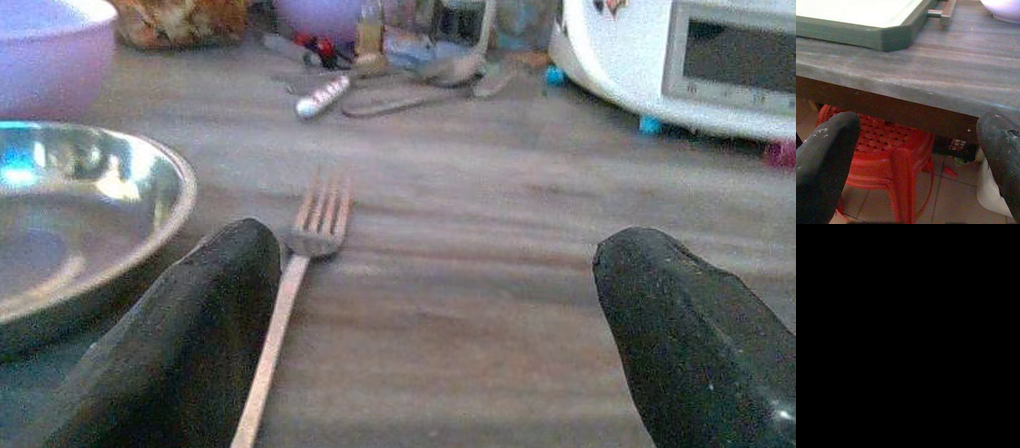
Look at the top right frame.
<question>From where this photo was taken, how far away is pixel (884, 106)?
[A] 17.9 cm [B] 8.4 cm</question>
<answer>[A] 17.9 cm</answer>
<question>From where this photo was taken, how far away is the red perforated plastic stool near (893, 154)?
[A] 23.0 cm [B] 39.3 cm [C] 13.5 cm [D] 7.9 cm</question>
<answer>[B] 39.3 cm</answer>
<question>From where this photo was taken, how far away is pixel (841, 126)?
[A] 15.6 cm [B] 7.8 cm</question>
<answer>[B] 7.8 cm</answer>
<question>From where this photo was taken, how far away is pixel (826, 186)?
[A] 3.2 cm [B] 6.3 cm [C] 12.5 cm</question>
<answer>[B] 6.3 cm</answer>
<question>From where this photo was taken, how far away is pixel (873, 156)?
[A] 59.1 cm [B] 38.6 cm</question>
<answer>[B] 38.6 cm</answer>
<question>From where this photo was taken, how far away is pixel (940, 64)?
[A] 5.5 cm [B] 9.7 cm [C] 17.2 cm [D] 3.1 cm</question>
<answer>[C] 17.2 cm</answer>
